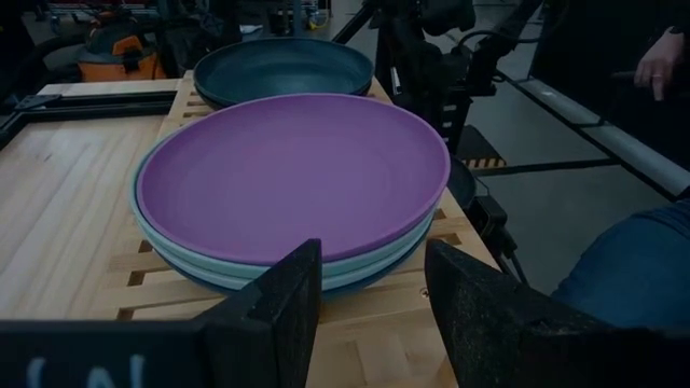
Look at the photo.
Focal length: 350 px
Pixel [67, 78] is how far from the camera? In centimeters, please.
251.0 cm
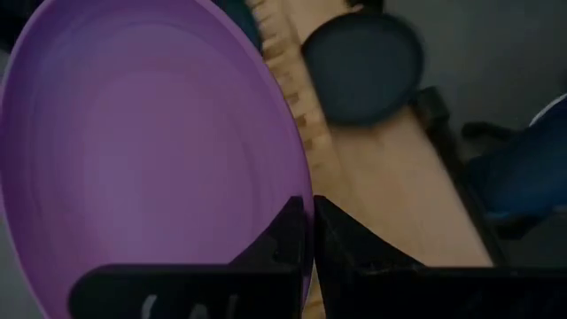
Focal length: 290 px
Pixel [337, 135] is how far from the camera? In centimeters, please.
44.7 cm
